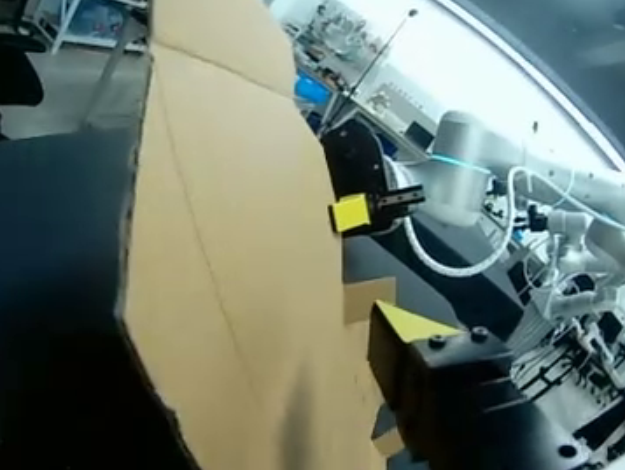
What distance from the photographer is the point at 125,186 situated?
1.349 ft

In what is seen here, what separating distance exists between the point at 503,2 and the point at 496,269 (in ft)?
12.437

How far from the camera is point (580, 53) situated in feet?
10.305

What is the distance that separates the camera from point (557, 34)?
10.797ft

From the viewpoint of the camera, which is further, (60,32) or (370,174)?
(60,32)

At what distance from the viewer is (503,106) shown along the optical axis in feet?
13.647

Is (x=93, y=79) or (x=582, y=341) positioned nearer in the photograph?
(x=582, y=341)

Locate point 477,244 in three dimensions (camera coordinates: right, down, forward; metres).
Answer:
(0.728, 0.062, 1.523)

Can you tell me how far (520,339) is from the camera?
1766 mm

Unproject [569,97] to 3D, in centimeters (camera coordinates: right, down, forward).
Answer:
(333.2, -158.0, 361.1)

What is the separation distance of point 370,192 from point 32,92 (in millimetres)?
1251

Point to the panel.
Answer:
(221, 253)

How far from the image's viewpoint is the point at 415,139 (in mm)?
4432

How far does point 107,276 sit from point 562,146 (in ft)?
17.796

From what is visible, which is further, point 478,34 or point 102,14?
point 478,34

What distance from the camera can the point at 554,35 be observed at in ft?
10.869

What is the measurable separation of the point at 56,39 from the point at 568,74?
17.626ft

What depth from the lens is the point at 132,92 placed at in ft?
7.864
